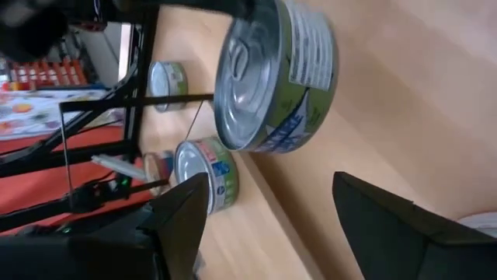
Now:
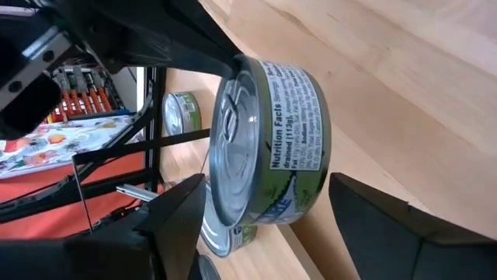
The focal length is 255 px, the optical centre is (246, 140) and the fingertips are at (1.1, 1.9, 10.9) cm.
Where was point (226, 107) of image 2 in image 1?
[235, 49]
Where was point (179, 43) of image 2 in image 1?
out of view
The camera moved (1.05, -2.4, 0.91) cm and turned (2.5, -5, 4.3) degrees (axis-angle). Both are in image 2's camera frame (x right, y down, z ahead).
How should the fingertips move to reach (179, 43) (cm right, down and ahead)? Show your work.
Same point in image 1: out of view, so can't triangulate
Depth: about 13.0 cm
Right of the camera = (x - centre x) * depth / focal length = (179 - 246) * 13.0 / 255 = -3.4 cm
Down from the camera = (y - centre y) * depth / focal length = (43 - 140) * 13.0 / 255 = -4.9 cm
From the fingertips = (right, down, depth) - fingertips = (-3.4, -4.9, 13.0) - (1.1, 1.9, 10.9) = (-4.5, -6.8, 2.1) cm
If I closed now, would that point be between the fingertips? no
